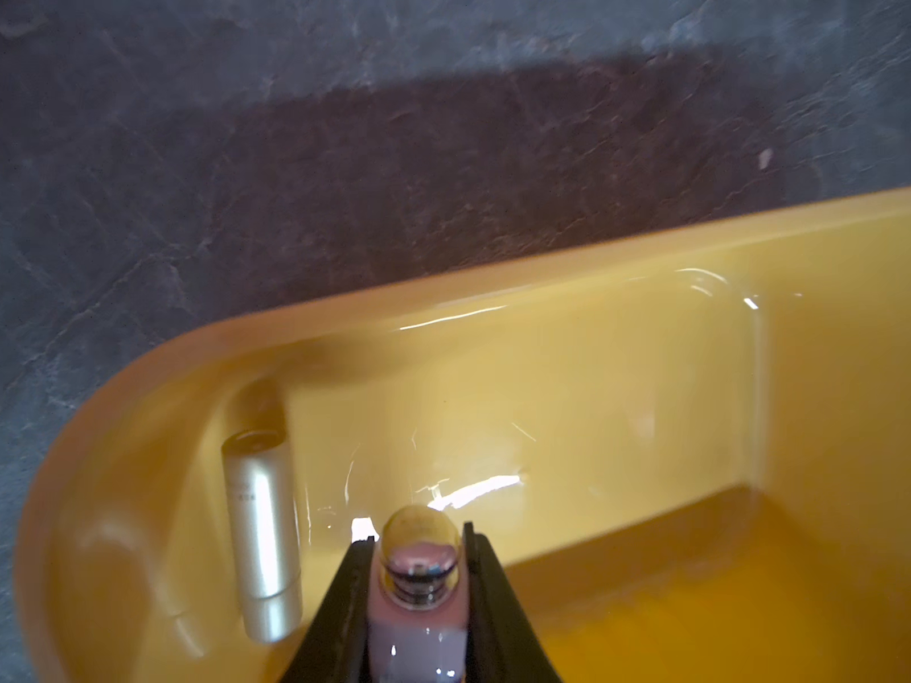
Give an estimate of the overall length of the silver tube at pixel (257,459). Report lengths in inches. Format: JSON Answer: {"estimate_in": 2.7}
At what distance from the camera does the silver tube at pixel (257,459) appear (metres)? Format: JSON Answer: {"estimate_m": 0.116}
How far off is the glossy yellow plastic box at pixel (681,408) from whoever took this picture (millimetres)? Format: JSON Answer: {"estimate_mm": 164}
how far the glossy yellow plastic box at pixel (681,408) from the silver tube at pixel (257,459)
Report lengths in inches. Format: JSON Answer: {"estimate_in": 6.6}
